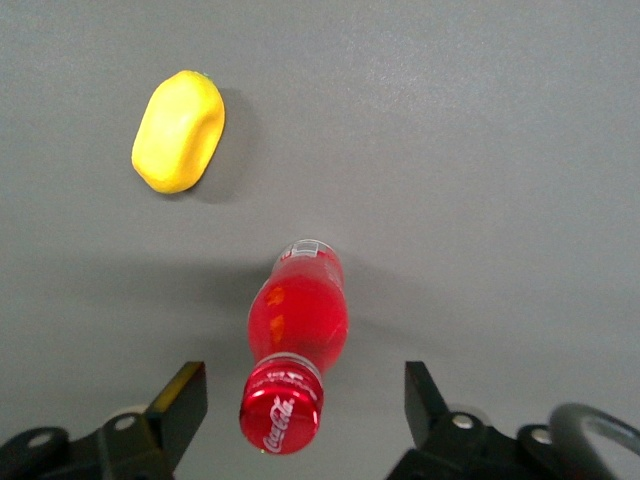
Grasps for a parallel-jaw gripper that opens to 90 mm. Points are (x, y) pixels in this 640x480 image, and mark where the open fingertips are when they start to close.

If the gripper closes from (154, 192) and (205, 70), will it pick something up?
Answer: Yes

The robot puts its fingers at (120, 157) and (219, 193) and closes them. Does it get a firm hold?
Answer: Yes

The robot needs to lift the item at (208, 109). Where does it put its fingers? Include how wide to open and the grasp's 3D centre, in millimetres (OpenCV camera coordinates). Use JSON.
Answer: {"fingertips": [[134, 110], [232, 158]], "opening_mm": 73, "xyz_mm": [-96, -72, 262]}

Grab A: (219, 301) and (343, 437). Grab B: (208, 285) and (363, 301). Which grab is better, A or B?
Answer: A

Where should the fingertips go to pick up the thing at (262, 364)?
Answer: [[224, 361], [350, 377]]

